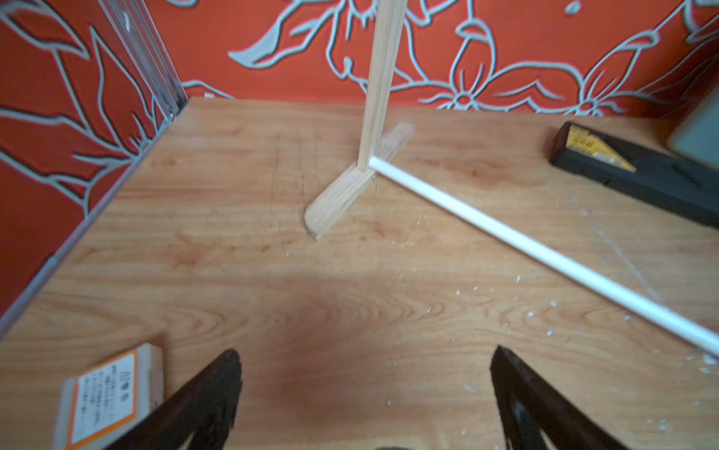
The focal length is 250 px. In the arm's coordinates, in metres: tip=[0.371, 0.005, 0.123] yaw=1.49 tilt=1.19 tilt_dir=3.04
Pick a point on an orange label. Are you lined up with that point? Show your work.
Orange label: pixel (109, 393)
Spot straight below the gripper: (357, 404)
Error right in the image ≈ -0.158 m
Error up in the image ≈ 0.003 m
Image right, in the arm's axes = (cos(yaw), sin(yaw)) = (cos(1.49), sin(1.49)) = (0.081, 0.997)
Image up, in the arm's axes = (-sin(yaw), cos(yaw)) = (-0.997, 0.081)
Move = error right × image right + error up × image up = -0.158 × (0.081, 0.997) + 0.003 × (-0.997, 0.081) = (-0.016, -0.157) m
Target = tip + move = (0.371, 0.005) + (-0.016, -0.157) = (0.355, -0.152) m
Distance to move = √((-0.016)² + (-0.157)²) = 0.158 m
Lined up (within 0.02 m)? 0.158 ≥ 0.02, so no
